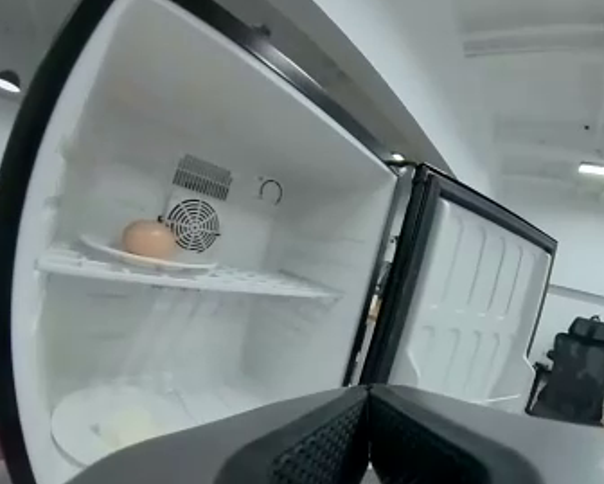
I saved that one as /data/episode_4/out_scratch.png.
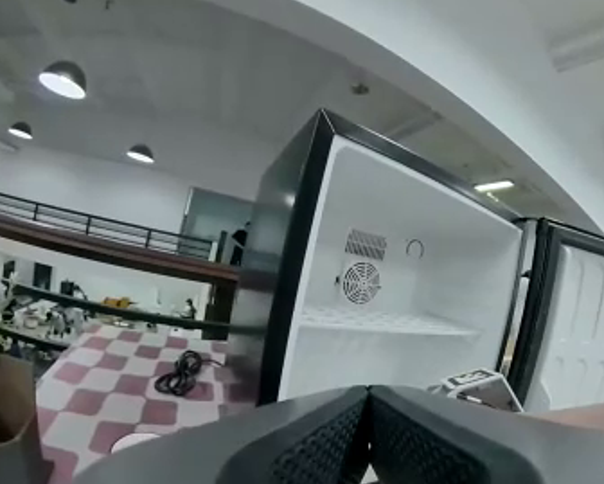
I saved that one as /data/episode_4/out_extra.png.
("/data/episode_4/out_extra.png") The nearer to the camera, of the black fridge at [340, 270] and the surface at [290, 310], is the surface at [290, 310].
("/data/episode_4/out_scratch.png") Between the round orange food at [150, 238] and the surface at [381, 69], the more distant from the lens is the surface at [381, 69].
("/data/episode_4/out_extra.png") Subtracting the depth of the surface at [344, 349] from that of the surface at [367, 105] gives 241.9 centimetres.
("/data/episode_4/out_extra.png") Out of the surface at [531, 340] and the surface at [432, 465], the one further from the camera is the surface at [531, 340].
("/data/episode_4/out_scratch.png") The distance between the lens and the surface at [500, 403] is 38.0 centimetres.
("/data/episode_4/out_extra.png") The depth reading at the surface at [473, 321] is 41.9 centimetres.
